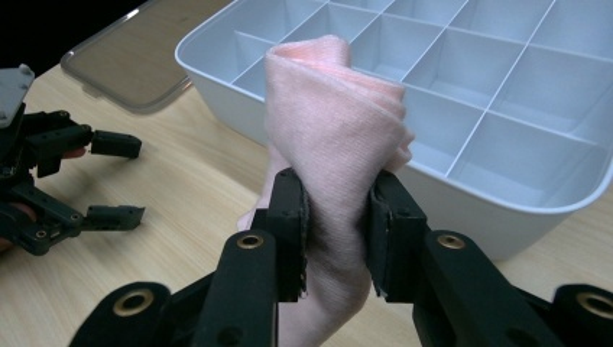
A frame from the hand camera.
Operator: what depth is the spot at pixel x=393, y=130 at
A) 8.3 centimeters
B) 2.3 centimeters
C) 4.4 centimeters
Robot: A)
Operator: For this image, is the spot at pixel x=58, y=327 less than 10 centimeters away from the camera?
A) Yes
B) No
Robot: B)
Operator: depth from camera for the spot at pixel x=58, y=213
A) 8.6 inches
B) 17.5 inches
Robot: A)
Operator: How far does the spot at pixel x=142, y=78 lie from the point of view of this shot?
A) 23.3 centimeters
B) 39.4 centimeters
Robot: B)
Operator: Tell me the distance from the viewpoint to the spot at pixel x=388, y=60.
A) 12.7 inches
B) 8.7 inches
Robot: A)
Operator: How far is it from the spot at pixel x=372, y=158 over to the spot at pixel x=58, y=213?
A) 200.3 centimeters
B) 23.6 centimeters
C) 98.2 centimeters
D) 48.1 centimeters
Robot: B)
